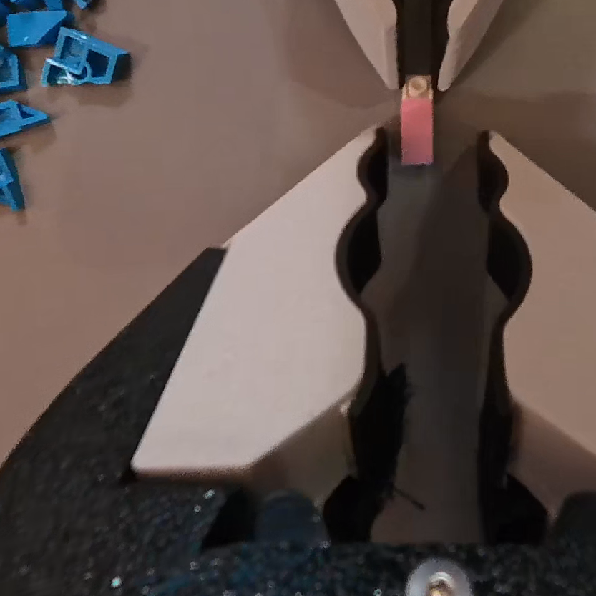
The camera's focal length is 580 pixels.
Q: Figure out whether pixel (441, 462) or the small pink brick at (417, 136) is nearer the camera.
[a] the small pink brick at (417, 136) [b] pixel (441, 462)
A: a
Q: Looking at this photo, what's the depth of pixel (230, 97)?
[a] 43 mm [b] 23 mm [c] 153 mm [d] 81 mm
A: c
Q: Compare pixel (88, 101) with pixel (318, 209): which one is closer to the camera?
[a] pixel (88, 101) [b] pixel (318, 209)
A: b
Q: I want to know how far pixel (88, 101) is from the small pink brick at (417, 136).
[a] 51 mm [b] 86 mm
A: b
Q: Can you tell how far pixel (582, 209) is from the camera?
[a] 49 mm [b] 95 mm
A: b
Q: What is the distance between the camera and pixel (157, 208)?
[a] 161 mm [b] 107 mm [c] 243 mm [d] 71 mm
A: a
